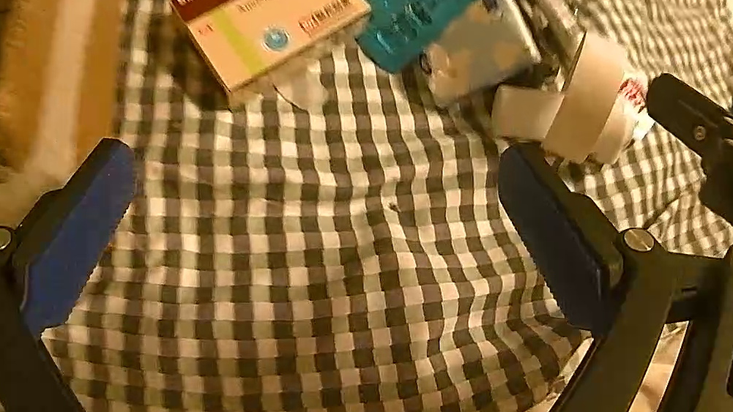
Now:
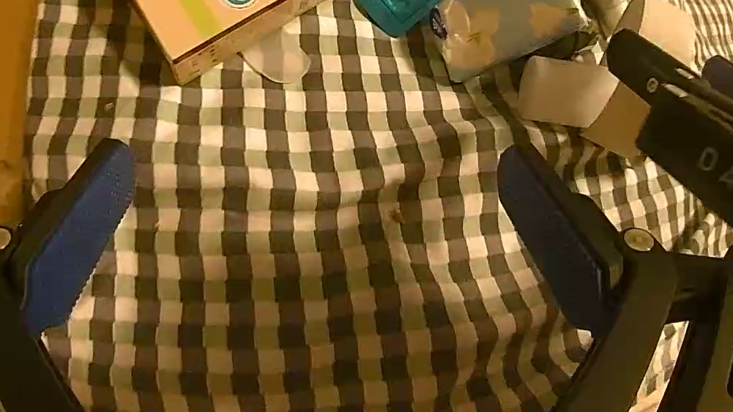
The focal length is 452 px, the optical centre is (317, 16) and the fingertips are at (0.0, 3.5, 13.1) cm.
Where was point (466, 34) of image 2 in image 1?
[446, 70]
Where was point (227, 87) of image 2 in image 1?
[266, 112]
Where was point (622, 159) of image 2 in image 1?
[582, 167]
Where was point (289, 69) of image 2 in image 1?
[312, 99]
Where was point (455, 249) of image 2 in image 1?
[440, 231]
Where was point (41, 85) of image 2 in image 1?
[120, 110]
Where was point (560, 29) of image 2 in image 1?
[518, 64]
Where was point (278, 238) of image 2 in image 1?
[306, 220]
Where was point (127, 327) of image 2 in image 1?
[190, 291]
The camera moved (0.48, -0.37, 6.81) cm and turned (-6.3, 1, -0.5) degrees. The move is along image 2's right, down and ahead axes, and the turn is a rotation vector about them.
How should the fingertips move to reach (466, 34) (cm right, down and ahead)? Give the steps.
Same point in image 1: (446, 70)
Lens distortion: small
Corrected for the turn = (446, 70) rotated by (6.3, -1, 0.5) degrees = (436, 21)
Parallax in x = 436 - 466 = -30 px
Pixels from centre = 436 - 317 = 119 px
Depth = (focal length * move right - pixels from centre * move ahead) / parallax = (452 * 0.48 - 119 * 6.81) / (-30) = (216.96 - 810.39) / (-30) = -593.43 / (-30) = 19.8 cm
Right of the camera: about 6.8 cm
Down from the camera: about 0.8 cm
From the fingertips = (right, down, depth) - fingertips = (6.8, 0.8, 19.8) - (0.0, 3.5, 13.1) = (6.8, -2.7, 6.7) cm
Between the fingers? no
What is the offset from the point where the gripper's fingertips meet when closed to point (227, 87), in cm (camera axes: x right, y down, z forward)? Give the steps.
Same point in image 1: (266, 112)
Lens distortion: small
Corrected for the turn = (266, 112) rotated by (6.3, -1, 0.5) degrees = (258, 61)
Parallax in x = 258 - 227 = 31 px
Pixels from centre = 258 - 317 = -59 px
Depth = (focal length * move right - pixels from centre * move ahead) / parallax = (452 * 0.48 - (-59) * 6.81) / 31 = (216.96 - (-401.79)) / 31 = 618.75 / 31 = 20.0 cm
Right of the camera = (x - centre x) * depth / focal length = (227 - 317) * 20.0 / 452 = -4.0 cm
Down from the camera = (y - centre y) * depth / focal length = (87 - 16) * 20.0 / 452 = 3.1 cm
From the fingertips = (right, down, depth) - fingertips = (-4.0, 3.1, 20.0) - (0.0, 3.5, 13.1) = (-4.0, -0.4, 6.9) cm
Between the fingers? no
